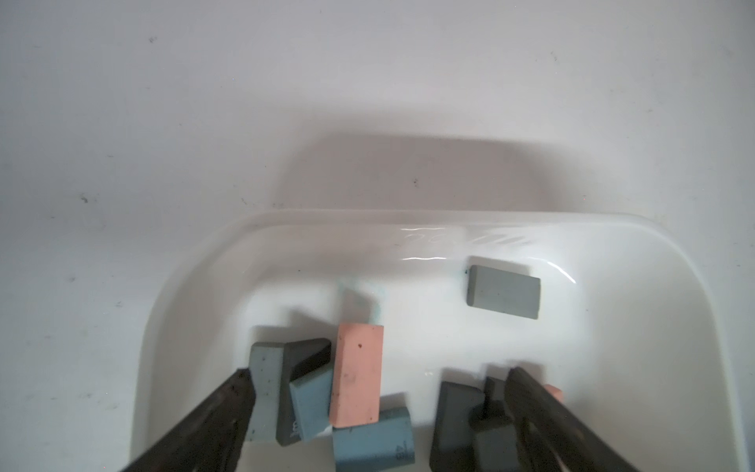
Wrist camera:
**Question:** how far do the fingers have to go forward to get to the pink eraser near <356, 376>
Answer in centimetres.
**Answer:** about 2.8 centimetres

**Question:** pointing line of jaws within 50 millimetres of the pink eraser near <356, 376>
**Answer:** yes

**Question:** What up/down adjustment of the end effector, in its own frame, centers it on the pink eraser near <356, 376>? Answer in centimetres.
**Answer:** down: 3.6 centimetres

